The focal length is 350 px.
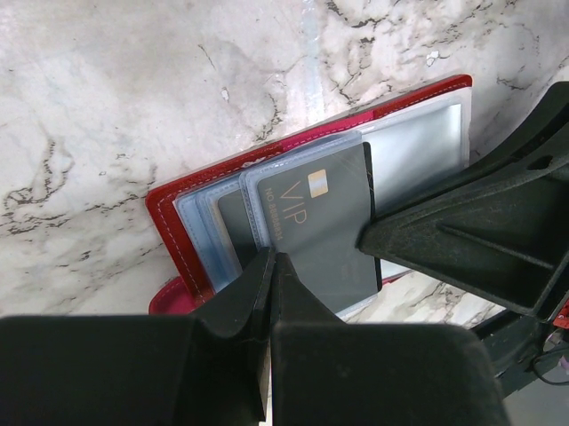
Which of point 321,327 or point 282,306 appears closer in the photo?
point 321,327

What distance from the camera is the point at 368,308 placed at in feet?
0.706

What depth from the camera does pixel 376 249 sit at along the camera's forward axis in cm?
16.6

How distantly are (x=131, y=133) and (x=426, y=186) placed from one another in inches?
5.47

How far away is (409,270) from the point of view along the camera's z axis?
0.209 meters

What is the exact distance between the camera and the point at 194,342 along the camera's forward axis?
38 millimetres

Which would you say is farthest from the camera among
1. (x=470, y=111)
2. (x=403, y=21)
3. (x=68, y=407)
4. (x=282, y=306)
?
(x=470, y=111)

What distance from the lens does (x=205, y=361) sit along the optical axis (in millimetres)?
44

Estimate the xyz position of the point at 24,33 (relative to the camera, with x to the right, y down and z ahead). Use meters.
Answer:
(-0.074, -0.052, 0.098)

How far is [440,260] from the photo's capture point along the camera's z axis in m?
0.164

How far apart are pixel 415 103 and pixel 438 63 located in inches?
0.91

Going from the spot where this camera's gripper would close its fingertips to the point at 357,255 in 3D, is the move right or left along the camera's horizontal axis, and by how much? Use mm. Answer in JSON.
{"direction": "right", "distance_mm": 42}

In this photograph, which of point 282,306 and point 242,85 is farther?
point 242,85

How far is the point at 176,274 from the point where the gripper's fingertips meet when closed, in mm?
42

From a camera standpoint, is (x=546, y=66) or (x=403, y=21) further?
(x=546, y=66)

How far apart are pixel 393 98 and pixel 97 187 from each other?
12.9cm

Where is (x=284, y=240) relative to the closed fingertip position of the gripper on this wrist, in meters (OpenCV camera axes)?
(0.005, -0.009, 0.003)

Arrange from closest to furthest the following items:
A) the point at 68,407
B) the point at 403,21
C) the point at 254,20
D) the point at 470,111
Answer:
the point at 68,407 → the point at 254,20 → the point at 403,21 → the point at 470,111

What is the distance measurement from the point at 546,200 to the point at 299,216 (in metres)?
0.106

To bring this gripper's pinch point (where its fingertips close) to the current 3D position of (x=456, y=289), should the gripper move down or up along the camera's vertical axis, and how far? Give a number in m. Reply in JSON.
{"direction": "down", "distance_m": 0.034}

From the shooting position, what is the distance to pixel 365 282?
7.24 inches

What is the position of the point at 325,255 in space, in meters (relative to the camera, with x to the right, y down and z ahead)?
(0.018, 0.018, 0.165)

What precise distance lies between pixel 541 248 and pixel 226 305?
143 mm

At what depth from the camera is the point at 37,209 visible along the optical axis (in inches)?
4.61

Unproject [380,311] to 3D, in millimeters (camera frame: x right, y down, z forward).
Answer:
(60, 61, 222)

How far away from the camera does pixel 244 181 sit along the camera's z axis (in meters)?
0.136

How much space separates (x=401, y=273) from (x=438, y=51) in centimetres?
12.0
